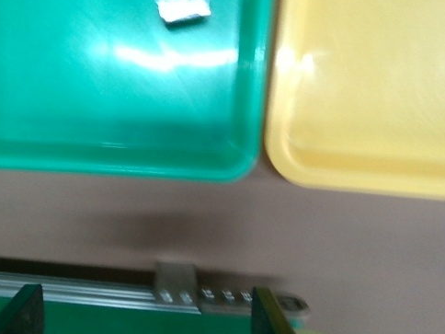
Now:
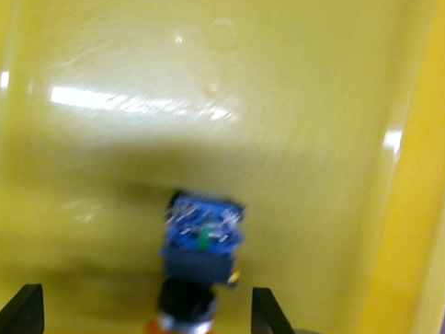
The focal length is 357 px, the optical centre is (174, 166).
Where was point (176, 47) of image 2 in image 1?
out of view
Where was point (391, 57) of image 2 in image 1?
out of view
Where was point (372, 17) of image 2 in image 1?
out of view
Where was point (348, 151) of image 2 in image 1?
out of view
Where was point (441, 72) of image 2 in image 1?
out of view
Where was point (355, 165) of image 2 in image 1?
out of view
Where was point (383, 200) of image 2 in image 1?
out of view
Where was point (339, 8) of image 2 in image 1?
out of view
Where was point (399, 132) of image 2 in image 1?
out of view
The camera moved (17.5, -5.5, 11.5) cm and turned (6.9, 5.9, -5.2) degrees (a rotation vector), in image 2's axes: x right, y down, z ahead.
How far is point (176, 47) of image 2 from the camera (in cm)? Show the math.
Same point in image 1: out of view, so can't triangulate
Depth ≈ 18.5 cm
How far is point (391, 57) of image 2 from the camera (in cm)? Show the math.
Same point in image 1: out of view, so can't triangulate
Depth ≈ 19.1 cm
